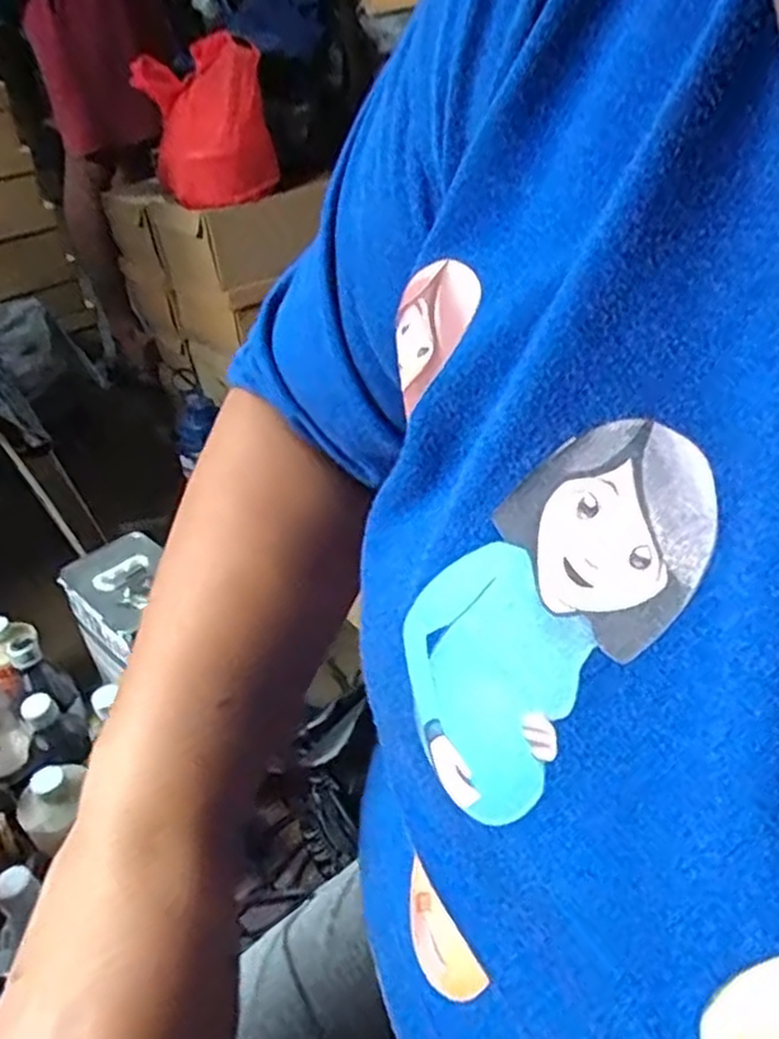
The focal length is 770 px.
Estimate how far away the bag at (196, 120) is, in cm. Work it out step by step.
Edges: (194, 43), (241, 204)
Actual size ≈ 21.5 cm
Size in pixels = √((241 − 194)² + (204 − 43)²) = 168 px
Distance = focal length × actual size / size in pixels = 770 × 21.5 / 168 = 98.5 cm
